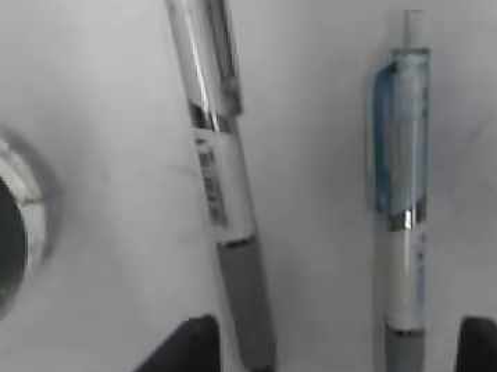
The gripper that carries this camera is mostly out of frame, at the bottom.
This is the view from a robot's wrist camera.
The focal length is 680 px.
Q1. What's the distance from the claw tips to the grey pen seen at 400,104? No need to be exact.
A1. About 4 inches.

